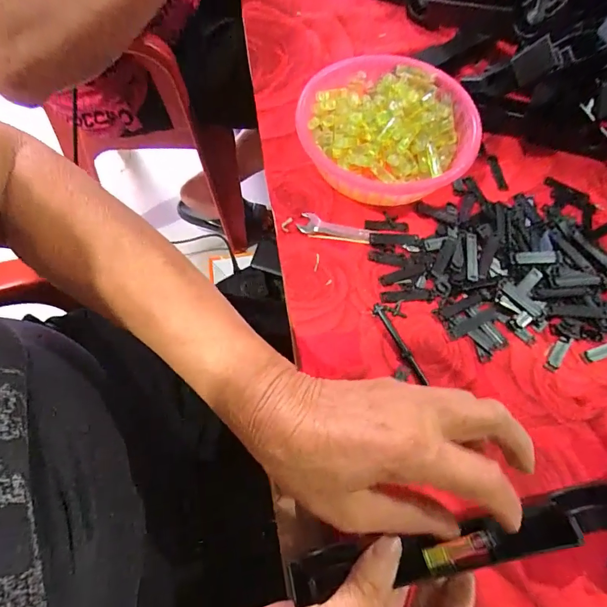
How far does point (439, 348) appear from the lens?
328 mm

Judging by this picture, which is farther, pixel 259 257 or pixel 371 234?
pixel 259 257

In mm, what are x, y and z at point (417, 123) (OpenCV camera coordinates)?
(114, -179, 388)

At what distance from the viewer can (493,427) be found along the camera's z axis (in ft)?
0.68

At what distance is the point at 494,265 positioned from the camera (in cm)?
35.3

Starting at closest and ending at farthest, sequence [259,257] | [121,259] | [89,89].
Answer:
[121,259] → [89,89] → [259,257]

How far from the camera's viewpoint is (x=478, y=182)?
0.40m

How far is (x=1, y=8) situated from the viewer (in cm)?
36.4

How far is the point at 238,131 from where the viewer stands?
2.289ft

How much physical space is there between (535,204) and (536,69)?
0.417 ft

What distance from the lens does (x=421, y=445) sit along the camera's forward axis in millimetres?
183

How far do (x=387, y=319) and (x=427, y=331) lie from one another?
35 millimetres

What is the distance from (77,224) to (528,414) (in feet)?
1.14

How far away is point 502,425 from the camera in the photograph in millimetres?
208

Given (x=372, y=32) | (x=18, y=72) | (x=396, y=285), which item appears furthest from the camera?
(x=372, y=32)

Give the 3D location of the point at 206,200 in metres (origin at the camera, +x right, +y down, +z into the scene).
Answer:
(-0.203, -0.215, 0.817)

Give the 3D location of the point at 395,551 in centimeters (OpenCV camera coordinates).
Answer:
(5.1, 13.9, 21.9)

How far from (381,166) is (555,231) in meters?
0.18

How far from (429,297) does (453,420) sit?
0.16 m

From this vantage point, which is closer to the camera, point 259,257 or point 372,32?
point 372,32

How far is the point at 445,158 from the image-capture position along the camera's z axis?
385 millimetres

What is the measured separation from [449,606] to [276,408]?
0.15m
